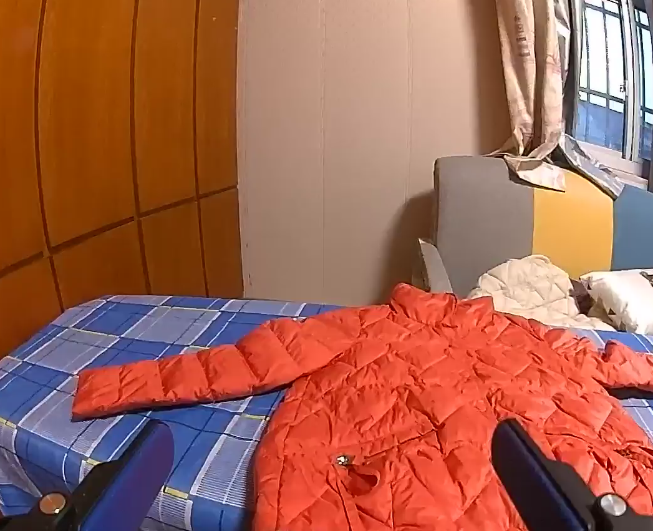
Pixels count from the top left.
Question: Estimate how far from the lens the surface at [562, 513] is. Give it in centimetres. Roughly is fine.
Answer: 6 cm

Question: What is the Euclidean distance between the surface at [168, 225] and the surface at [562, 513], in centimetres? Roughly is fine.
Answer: 143 cm

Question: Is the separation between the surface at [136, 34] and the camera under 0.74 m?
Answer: no

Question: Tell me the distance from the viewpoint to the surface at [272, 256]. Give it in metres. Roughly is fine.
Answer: 1.97 m

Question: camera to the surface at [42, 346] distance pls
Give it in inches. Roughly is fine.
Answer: 26 in

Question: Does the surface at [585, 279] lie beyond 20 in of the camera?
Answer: yes

